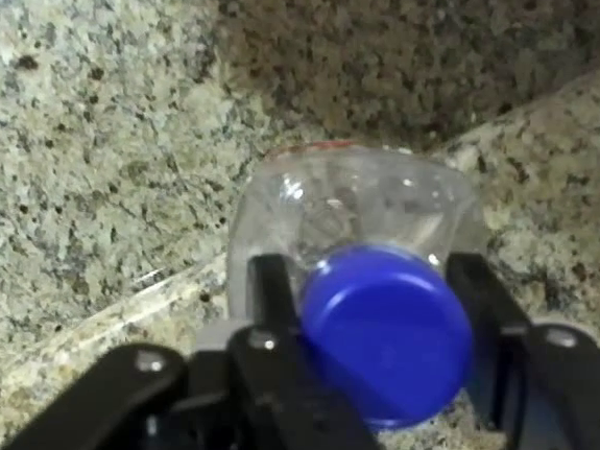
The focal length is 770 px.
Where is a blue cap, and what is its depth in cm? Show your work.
Position in the image: (384, 318)
Edge pixels: (320, 265), (452, 398)
Span in pixels = sqrt((452 - 320)^2 + (398 - 265)^2) = 187 px
Real span ≈ 3.4 cm
Depth = focal length * real span / span in pixels = 770 * 3.4 / 187 = 14.0 cm
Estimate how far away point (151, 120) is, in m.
0.44
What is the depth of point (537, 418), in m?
0.11
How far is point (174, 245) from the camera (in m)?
0.45
